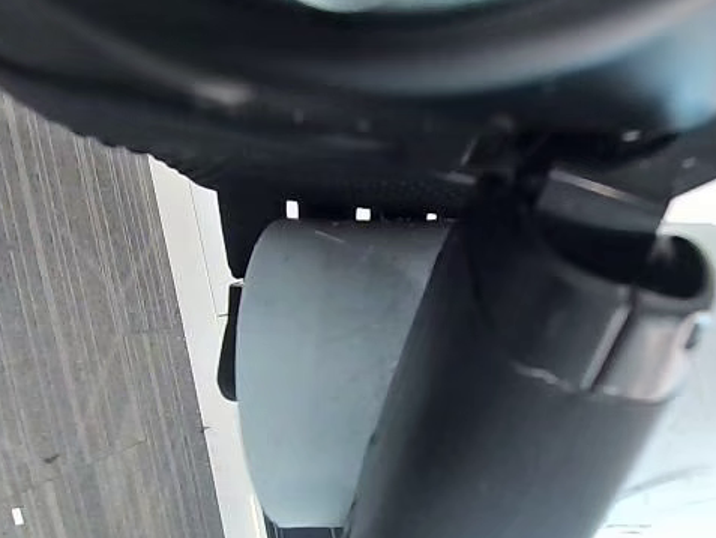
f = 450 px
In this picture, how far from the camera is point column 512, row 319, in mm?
51
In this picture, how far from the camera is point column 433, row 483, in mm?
60
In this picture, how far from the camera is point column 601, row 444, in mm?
52
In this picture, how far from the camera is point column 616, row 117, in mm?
52
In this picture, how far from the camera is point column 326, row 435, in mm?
84
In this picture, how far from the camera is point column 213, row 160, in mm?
70
